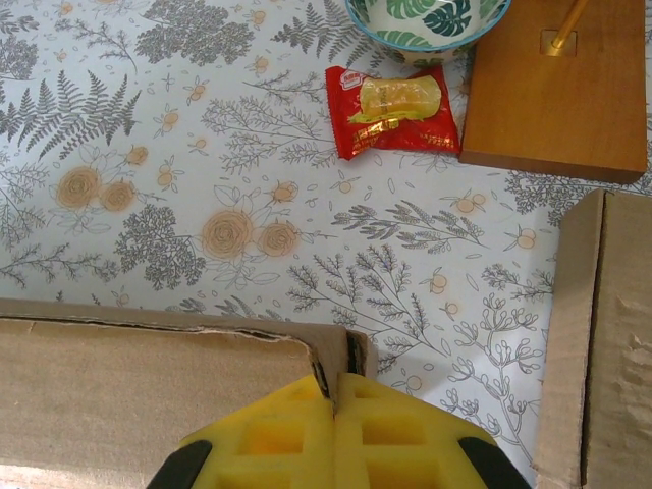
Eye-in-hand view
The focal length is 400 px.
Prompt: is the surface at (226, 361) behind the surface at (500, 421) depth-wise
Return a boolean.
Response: False

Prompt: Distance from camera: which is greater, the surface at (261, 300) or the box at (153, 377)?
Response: The surface at (261, 300)

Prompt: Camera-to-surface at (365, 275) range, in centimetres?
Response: 28.2 cm

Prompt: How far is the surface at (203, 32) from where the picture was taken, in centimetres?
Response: 38.2 cm

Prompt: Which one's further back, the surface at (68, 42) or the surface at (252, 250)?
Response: The surface at (68, 42)

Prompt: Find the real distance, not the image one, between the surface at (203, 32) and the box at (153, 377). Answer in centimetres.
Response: 37.3 cm

